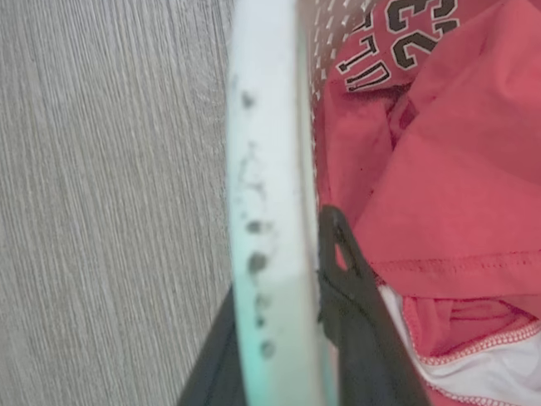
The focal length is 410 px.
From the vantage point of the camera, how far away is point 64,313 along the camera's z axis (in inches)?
9.58

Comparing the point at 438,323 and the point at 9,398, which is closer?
the point at 438,323

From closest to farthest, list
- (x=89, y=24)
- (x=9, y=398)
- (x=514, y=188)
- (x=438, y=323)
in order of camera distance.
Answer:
(x=514, y=188) → (x=438, y=323) → (x=89, y=24) → (x=9, y=398)

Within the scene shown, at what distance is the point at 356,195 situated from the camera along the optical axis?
17.6cm

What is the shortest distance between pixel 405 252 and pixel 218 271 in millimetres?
112

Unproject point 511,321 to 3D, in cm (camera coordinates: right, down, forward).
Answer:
(10.7, 5.3, 17.4)

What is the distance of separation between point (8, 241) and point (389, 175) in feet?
0.694

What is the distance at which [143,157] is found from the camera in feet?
0.750

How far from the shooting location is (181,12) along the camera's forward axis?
0.218m

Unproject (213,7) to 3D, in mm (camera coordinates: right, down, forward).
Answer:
(-32, -108, 217)

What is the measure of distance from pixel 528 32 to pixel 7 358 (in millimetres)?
306

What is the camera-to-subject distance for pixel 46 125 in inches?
9.08

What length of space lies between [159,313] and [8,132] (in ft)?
0.424

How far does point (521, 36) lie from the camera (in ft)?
0.419

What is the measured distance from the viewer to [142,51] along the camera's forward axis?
0.222 meters

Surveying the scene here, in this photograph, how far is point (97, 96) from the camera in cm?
22.6

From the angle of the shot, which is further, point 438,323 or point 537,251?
point 438,323

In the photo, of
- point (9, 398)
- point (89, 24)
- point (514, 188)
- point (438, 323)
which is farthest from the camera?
point (9, 398)

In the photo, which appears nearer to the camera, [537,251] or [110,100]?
[537,251]

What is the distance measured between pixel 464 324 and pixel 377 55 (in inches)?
4.94

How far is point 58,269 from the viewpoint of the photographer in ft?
0.788

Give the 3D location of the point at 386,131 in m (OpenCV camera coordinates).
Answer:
(0.052, -0.033, 0.176)

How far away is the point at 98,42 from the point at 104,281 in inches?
5.19
